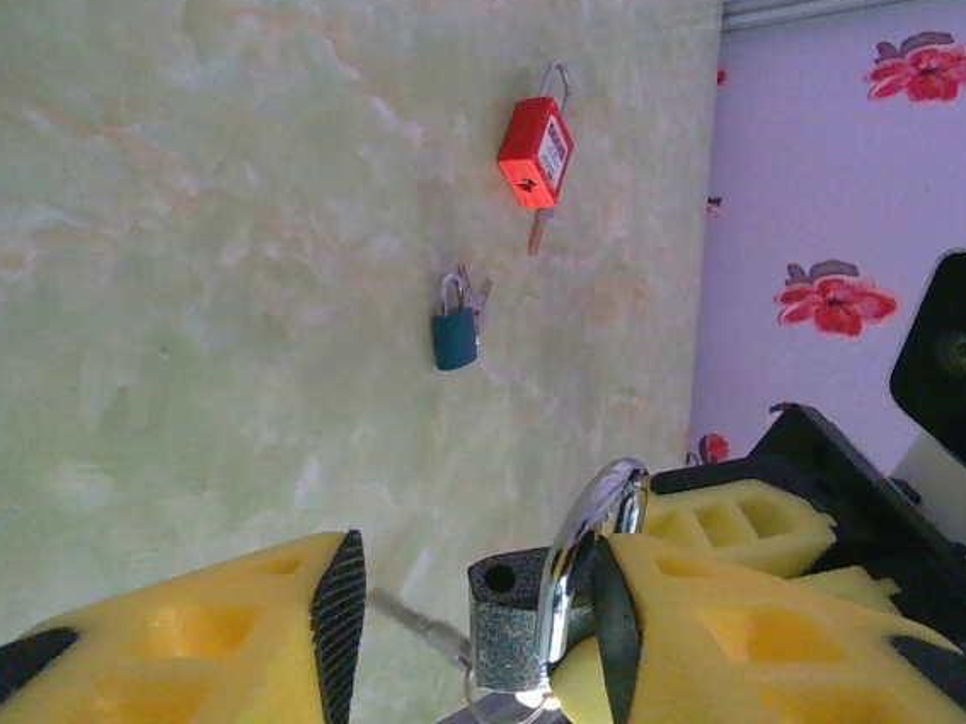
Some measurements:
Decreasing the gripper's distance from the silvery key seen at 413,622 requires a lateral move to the left.
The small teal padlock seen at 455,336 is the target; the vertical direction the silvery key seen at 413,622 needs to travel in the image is up.
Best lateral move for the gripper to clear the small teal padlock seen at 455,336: right.
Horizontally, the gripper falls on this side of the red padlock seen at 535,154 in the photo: left
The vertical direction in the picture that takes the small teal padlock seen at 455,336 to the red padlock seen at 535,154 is up.
